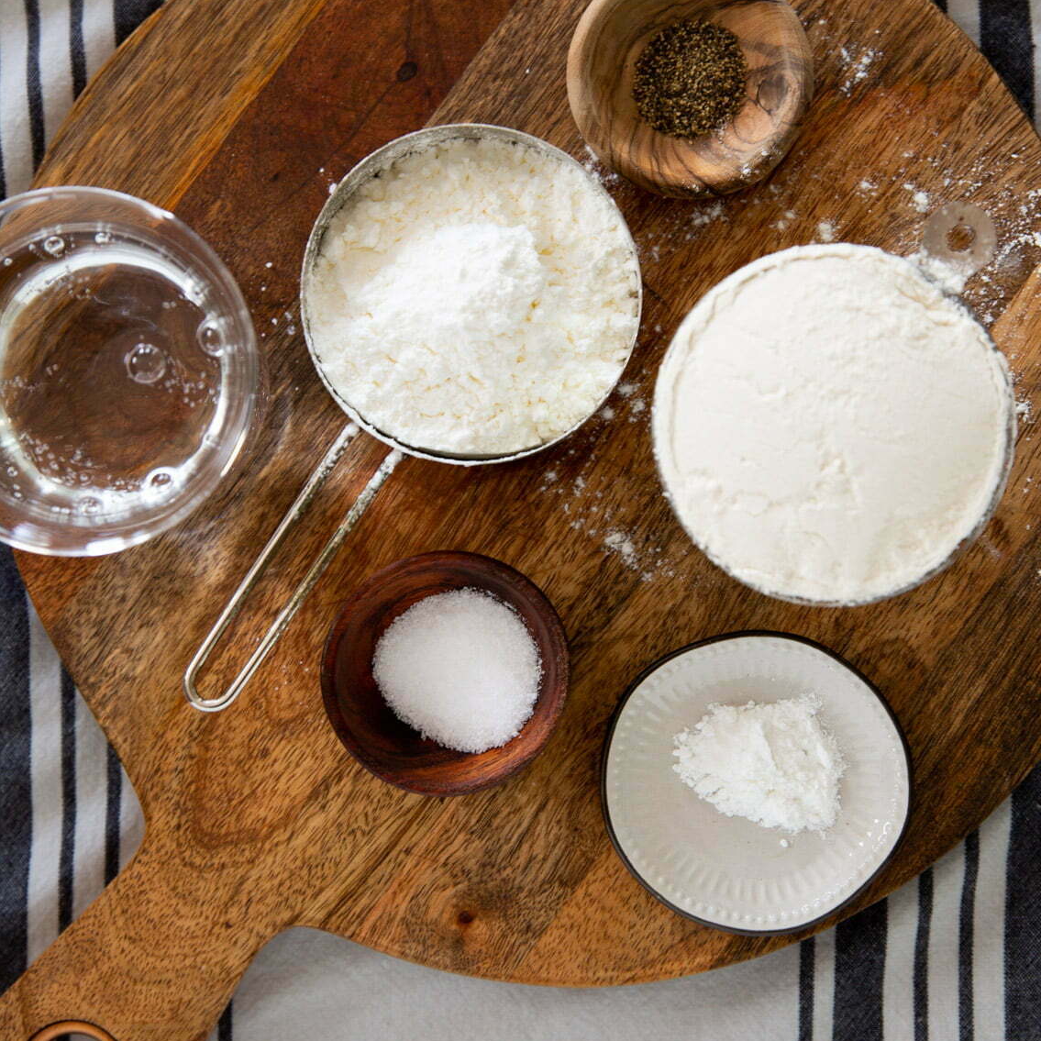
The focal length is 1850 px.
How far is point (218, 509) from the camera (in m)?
0.49
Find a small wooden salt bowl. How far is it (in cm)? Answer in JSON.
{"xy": [385, 725], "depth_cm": 48.3}
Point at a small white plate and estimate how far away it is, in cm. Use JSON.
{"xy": [732, 845], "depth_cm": 48.6}
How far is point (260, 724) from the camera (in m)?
0.49
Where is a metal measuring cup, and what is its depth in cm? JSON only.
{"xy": [359, 420], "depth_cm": 47.0}
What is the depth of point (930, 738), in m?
0.49
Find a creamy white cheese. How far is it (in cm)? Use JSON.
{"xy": [830, 424], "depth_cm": 42.5}
